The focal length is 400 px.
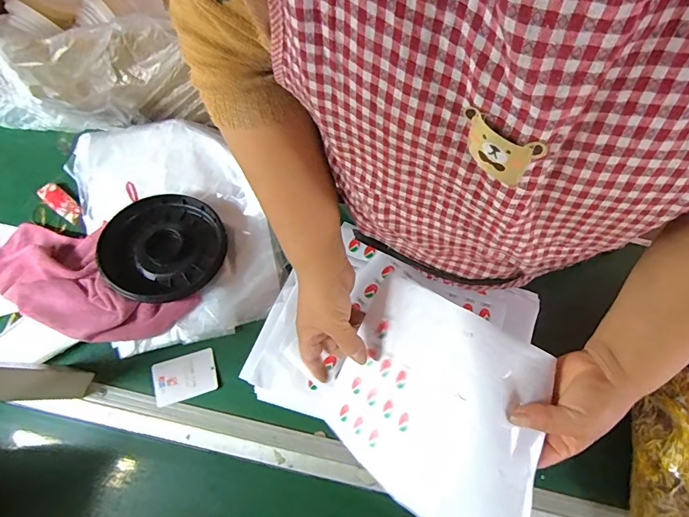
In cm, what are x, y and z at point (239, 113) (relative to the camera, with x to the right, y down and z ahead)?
(-8.5, -12.1, 34.3)

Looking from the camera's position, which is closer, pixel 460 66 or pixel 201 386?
pixel 460 66

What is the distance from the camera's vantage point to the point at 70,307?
50.9 cm

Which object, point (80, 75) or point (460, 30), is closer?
point (460, 30)

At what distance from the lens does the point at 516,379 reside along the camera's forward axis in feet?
1.109

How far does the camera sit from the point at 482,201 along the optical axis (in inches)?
9.99

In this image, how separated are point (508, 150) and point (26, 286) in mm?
555

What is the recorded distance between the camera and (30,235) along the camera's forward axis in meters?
0.557

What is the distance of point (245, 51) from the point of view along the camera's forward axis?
0.311 meters

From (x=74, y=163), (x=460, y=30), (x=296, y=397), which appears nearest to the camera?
(x=460, y=30)

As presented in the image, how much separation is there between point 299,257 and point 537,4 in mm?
286

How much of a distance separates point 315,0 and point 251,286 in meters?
0.366

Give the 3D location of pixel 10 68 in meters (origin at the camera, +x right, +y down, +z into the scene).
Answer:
(-0.413, -0.237, 0.545)

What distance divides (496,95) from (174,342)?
45.2 cm

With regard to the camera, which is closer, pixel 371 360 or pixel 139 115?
pixel 371 360

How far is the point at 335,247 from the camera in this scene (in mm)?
398

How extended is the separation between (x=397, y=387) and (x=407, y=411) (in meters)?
0.025

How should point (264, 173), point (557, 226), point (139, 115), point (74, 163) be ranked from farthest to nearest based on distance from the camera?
point (139, 115), point (74, 163), point (264, 173), point (557, 226)

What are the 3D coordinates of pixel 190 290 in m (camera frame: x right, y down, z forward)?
(-0.179, 0.038, 0.495)

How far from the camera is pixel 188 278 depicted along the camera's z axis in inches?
20.24

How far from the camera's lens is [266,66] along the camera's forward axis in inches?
12.70

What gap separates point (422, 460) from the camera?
1.183ft

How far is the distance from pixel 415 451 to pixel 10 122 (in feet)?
2.281
